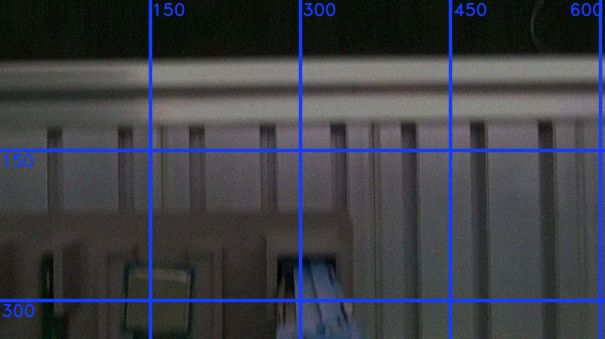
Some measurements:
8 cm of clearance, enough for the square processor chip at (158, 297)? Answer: yes
